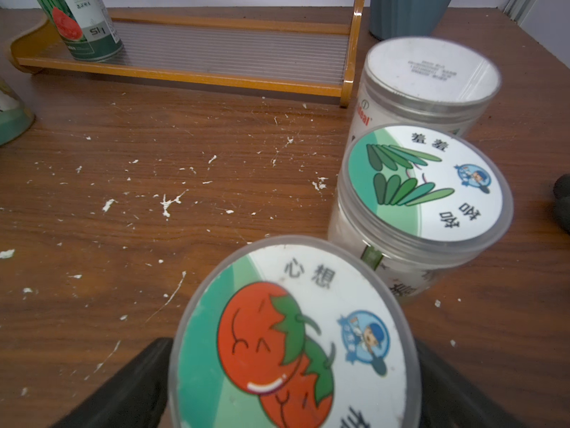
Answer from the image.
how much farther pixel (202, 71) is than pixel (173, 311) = 0.179 metres.
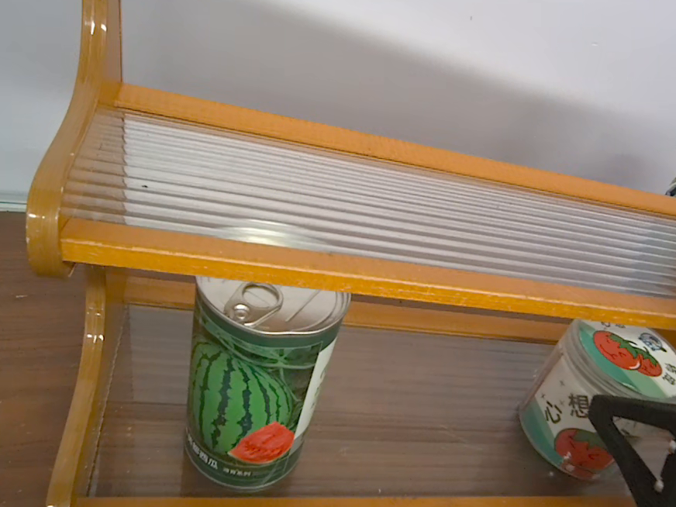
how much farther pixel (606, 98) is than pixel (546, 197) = 0.234 metres.
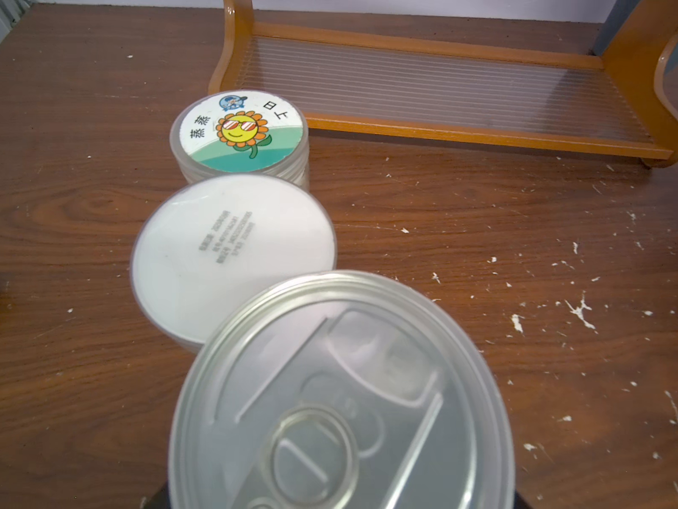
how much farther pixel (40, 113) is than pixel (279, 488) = 0.247 metres.
